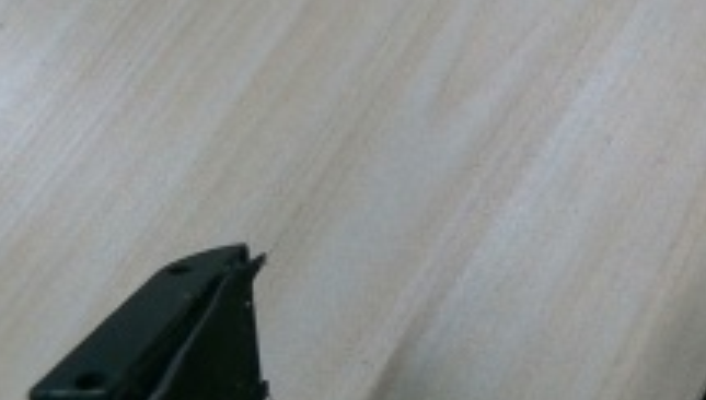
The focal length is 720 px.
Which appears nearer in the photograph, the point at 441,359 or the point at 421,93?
the point at 441,359

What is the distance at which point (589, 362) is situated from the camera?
11.9 cm

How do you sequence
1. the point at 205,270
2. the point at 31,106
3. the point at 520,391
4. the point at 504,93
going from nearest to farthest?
the point at 205,270 < the point at 520,391 < the point at 504,93 < the point at 31,106

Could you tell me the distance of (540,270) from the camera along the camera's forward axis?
127 millimetres

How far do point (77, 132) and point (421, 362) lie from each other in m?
0.099

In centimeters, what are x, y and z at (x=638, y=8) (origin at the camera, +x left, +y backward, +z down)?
(-5.7, -13.8, -3.9)

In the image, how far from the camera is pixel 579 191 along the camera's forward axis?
12.9 cm

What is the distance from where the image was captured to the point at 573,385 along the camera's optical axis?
11.8cm

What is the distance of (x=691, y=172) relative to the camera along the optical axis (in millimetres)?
123

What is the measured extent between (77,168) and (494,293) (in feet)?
0.328

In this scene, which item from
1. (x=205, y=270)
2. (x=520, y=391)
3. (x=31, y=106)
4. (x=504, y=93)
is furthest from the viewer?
(x=31, y=106)

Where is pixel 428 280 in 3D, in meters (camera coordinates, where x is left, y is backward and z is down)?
(-0.014, -0.134, 0.015)

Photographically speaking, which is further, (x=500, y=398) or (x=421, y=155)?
(x=421, y=155)

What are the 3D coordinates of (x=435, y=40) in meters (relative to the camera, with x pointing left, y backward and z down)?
(-0.018, -0.151, -0.034)

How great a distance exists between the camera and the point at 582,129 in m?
0.133

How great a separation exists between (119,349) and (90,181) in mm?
103

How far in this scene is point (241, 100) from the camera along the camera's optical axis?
0.533 ft

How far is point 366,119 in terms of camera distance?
0.150 m

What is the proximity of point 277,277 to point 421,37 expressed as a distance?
0.192 feet

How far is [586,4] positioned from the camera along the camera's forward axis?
14.2cm

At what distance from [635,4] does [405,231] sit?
6.5 cm

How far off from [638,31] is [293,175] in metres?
0.076

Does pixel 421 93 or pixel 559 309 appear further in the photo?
pixel 421 93
